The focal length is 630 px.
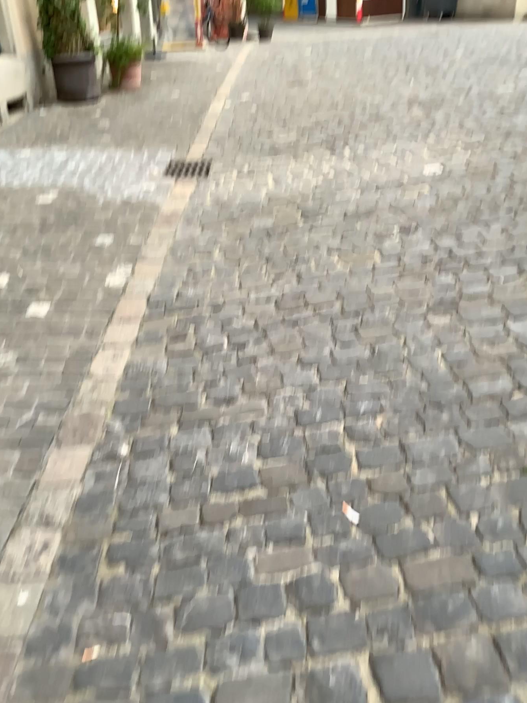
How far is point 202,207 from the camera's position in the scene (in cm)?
437

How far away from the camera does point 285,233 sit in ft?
12.6

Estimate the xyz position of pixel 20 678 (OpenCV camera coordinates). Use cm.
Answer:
(-59, 79, 152)

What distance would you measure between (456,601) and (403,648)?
7.7 inches

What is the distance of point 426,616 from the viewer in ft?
5.10

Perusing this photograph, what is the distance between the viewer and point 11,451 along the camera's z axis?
7.27 feet

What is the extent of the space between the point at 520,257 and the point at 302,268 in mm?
1127

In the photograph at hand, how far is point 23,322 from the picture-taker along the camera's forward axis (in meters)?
3.00

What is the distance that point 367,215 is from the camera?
3952 millimetres

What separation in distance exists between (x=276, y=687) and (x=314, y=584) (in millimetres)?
301

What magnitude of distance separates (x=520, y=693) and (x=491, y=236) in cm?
265

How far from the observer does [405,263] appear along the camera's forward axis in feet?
10.9

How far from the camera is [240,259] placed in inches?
140

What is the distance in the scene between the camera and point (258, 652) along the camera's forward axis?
1522 millimetres

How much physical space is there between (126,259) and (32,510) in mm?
1929

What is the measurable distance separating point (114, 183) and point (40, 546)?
3.56 metres

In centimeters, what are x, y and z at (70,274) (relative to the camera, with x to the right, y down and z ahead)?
(-106, -42, 345)

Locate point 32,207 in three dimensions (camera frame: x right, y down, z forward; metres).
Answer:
(-1.62, -1.01, 4.40)
